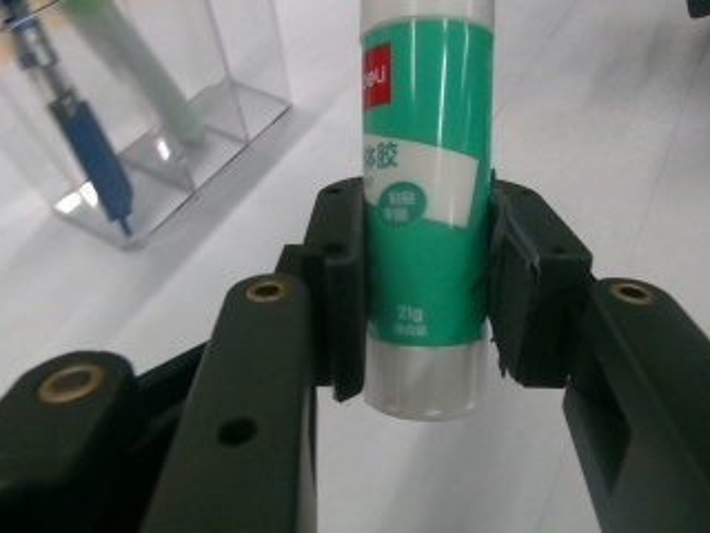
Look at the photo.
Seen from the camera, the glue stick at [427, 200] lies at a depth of 0.088 m.
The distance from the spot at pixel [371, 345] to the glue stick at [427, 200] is 0.031 m.
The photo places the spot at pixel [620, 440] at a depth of 0.068 m.
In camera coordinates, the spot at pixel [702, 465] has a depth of 0.045 m.
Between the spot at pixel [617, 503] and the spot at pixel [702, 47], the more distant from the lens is the spot at pixel [702, 47].
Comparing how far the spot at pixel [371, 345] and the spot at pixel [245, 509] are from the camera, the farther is the spot at pixel [371, 345].
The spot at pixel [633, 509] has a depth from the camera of 0.058 m.
